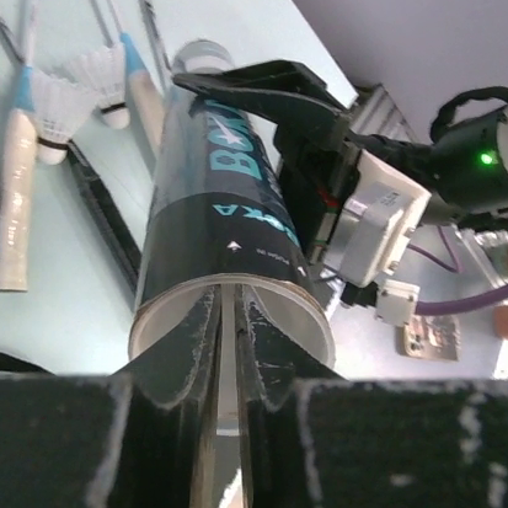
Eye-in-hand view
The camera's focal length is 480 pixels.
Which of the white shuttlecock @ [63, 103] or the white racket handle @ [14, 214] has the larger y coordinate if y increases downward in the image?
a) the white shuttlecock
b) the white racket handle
b
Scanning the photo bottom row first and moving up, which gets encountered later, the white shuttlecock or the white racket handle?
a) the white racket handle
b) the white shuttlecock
b
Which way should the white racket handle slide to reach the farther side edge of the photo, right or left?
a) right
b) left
a
